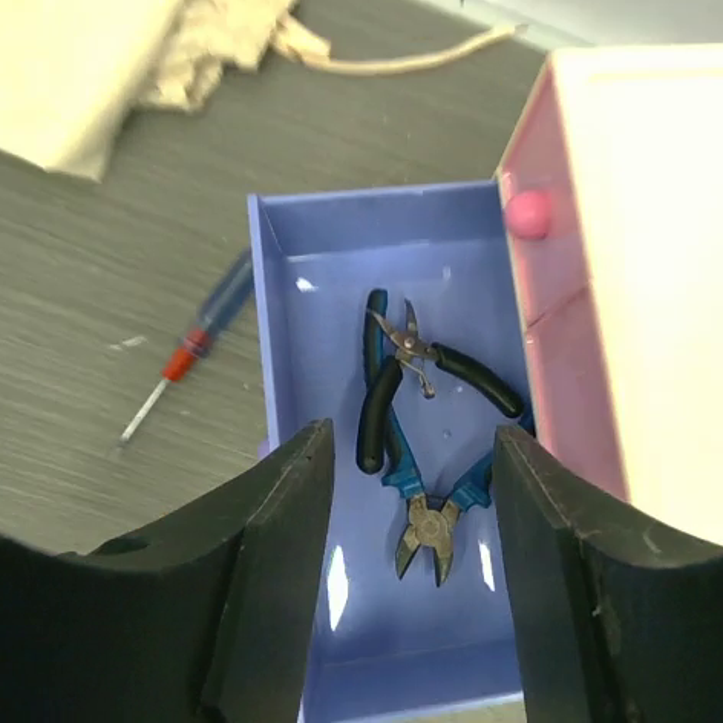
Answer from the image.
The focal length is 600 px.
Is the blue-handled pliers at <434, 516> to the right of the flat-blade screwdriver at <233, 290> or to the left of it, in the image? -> right
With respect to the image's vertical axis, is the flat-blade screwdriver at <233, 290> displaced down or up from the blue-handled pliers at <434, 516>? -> up
